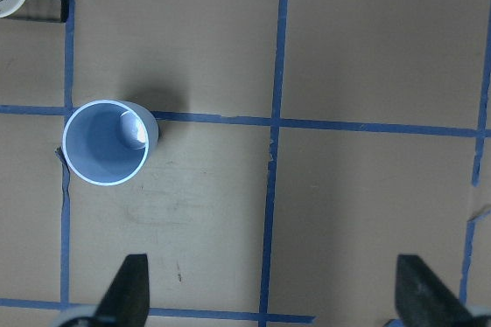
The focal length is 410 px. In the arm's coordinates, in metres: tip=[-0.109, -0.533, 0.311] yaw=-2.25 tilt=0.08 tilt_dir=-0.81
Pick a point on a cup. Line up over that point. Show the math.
Cup: pixel (109, 136)
Going straight down, the gripper lands at: (248, 157)
Offset right in the image ≈ -0.158 m
Offset up in the image ≈ 0.030 m
Image right, in the arm's axes = (cos(yaw), sin(yaw)) = (cos(-2.25), sin(-2.25)) = (-0.628, -0.778)
Image up, in the arm's axes = (-sin(yaw), cos(yaw)) = (0.778, -0.628)
Move = offset right * image right + offset up * image up = -0.158 * (-0.628, -0.778) + 0.030 * (0.778, -0.628) = (0.123, 0.104) m
Target = tip + move = (-0.109, -0.533) + (0.123, 0.104) = (0.014, -0.429) m
Length of the move = sqrt(0.123^2 + 0.104^2) = 0.161 m
Already lined up (within 0.02 m)? 0.161 >= 0.02, so no
